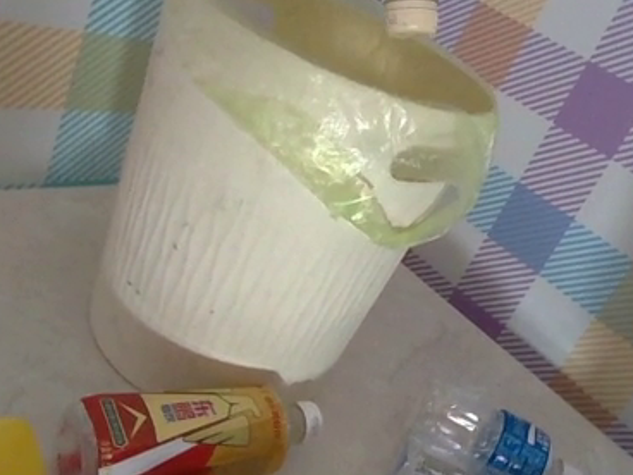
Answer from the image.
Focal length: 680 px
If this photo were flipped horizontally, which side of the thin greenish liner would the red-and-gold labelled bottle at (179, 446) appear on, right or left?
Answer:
right
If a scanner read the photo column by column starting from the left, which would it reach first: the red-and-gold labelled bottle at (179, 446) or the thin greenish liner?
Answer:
the red-and-gold labelled bottle
